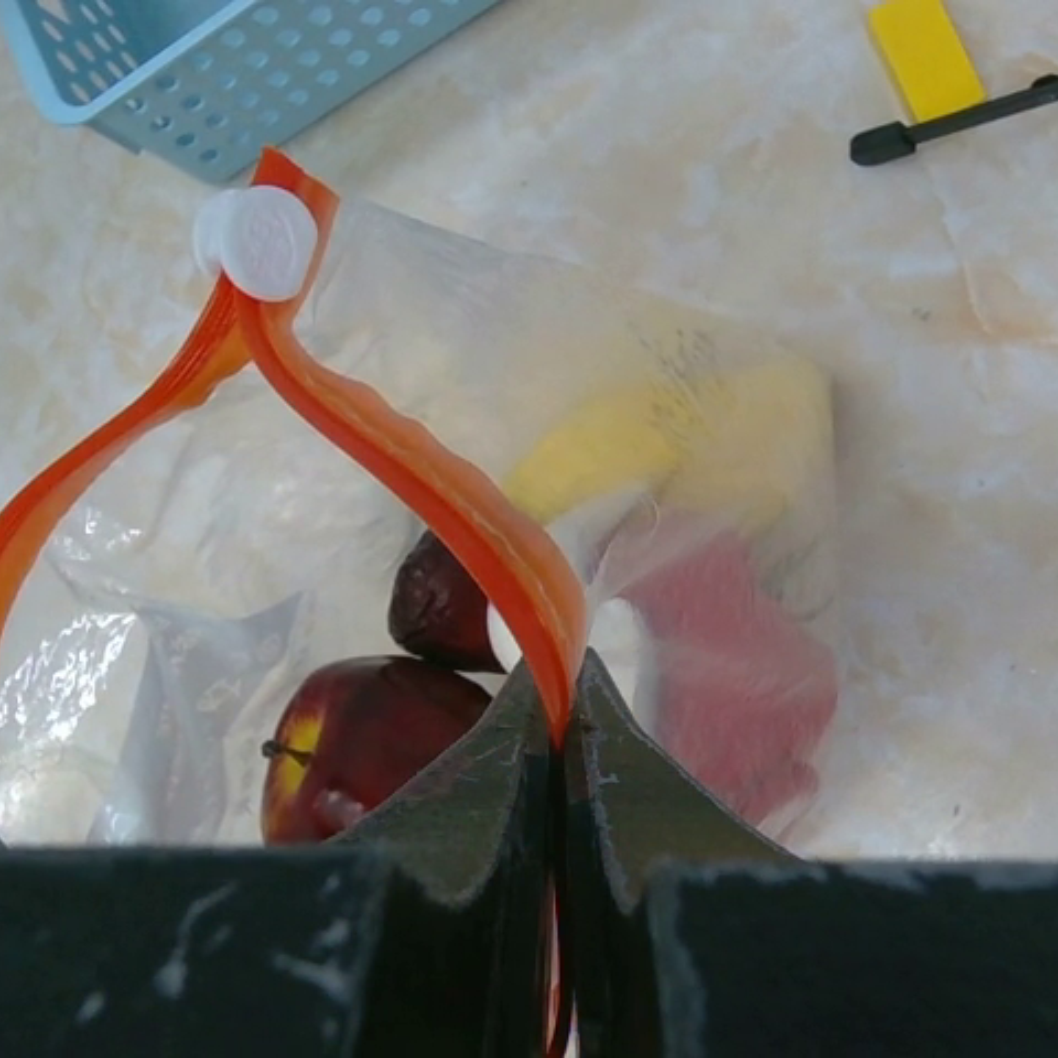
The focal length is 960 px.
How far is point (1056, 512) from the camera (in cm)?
33.6
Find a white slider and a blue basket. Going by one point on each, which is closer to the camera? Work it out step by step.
White slider: pixel (254, 239), depth ~ 13.0 cm
Blue basket: pixel (203, 67), depth ~ 34.2 cm
Depths: 13.0 < 34.2
Closer to the camera: white slider
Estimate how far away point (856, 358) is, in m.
0.355
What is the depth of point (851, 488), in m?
0.353
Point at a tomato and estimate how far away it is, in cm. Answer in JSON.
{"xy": [358, 739], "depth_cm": 24.5}
